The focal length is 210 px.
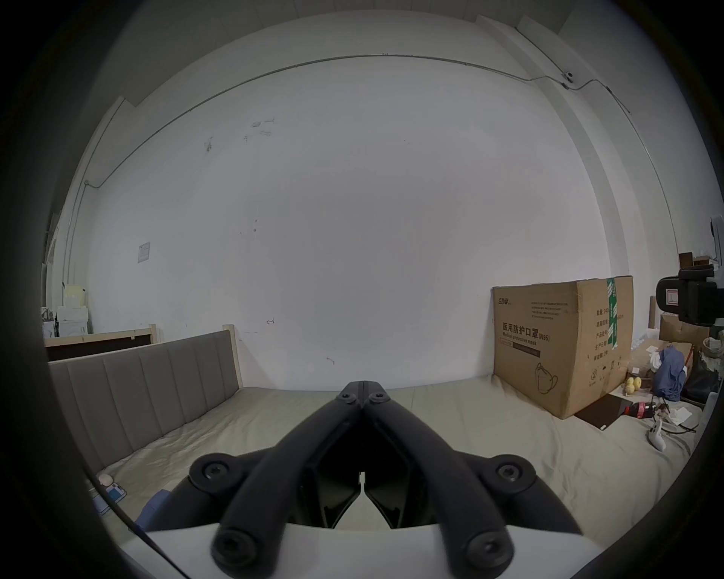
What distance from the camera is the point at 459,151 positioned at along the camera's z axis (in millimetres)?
1090

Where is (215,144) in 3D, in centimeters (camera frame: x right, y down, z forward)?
(-119.1, -118.2, 119.7)

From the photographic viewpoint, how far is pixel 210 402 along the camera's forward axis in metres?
0.786

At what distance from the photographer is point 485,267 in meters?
1.070

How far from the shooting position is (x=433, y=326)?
1.081 meters

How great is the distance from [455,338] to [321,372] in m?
0.752

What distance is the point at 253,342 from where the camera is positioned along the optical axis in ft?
3.716

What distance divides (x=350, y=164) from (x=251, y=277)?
89.0 centimetres

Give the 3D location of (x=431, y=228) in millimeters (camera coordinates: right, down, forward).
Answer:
(375, -334, 1095)

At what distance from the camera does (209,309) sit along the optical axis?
1.151 metres

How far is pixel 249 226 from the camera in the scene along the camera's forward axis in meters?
1.156

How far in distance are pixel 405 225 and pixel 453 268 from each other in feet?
1.144

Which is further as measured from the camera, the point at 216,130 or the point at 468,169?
the point at 216,130

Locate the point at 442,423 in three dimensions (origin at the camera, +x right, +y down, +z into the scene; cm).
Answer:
(29.8, 49.6, 66.3)

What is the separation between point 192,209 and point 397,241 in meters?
1.485

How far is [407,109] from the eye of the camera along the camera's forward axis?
3.680ft

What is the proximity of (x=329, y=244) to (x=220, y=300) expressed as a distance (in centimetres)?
77.3

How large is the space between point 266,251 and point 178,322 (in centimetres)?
89.2

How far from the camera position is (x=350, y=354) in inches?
43.32

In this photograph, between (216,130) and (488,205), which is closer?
(488,205)
